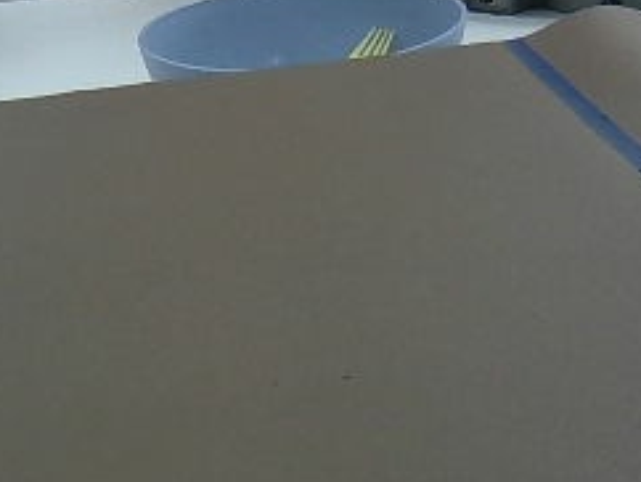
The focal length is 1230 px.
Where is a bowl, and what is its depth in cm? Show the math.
Position in the image: (297, 22)
Edges: (138, 42), (462, 4)
Apparent span = √((462 − 138)² + (42 − 4)²) = 326 px
Physical span ≈ 19.9 cm
Distance = focal length × physical span ÷ apparent span = 1230 × 19.9 ÷ 326 = 75.1 cm
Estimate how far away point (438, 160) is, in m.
0.515
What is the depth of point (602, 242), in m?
0.435
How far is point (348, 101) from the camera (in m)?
0.592
